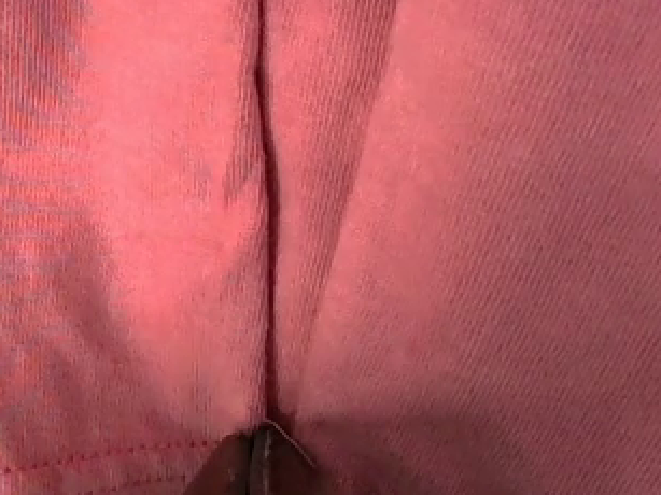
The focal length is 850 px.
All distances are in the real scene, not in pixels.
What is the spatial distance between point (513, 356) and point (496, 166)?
0.080ft

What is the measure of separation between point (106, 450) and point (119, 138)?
0.06 m

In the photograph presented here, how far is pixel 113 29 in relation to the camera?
119mm

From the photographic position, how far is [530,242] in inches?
3.96

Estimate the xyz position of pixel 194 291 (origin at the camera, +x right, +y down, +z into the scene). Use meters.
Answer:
(-0.021, 0.007, 0.129)

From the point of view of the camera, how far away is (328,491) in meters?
0.13

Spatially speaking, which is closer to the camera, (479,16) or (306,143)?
(479,16)

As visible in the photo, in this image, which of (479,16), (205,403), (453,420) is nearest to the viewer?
(479,16)

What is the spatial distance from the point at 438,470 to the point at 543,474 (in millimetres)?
15

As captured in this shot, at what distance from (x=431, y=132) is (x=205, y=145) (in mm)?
33

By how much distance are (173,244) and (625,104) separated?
0.07 meters

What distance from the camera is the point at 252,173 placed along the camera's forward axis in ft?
0.39

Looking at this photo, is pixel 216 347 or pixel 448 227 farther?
pixel 216 347

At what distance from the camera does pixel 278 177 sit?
0.12m

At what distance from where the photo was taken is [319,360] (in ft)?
0.41

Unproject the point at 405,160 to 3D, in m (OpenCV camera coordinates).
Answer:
(0.009, -0.010, 0.106)

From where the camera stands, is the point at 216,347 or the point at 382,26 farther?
the point at 216,347

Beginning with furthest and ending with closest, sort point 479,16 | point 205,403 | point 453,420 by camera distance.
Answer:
point 205,403 > point 453,420 > point 479,16

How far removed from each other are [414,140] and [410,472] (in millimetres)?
49

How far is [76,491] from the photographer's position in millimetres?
145

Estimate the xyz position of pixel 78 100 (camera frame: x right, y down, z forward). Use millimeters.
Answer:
(-37, -21, 124)

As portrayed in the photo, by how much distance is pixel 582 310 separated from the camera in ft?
0.33

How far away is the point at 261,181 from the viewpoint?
0.395ft
